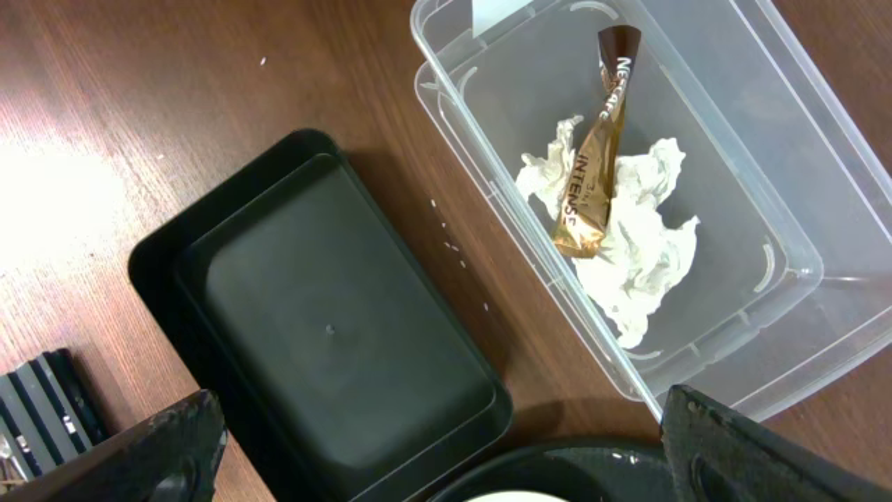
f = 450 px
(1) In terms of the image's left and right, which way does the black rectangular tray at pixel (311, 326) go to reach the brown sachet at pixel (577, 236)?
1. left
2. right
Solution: 2. right
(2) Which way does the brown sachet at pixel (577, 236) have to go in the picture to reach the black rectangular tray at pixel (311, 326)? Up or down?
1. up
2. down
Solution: 2. down
